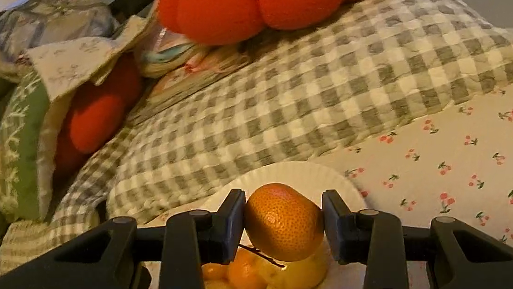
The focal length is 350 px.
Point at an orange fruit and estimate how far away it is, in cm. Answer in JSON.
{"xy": [284, 224], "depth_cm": 12.6}
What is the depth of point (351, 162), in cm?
32.9
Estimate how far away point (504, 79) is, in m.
0.284
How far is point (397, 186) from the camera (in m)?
0.281
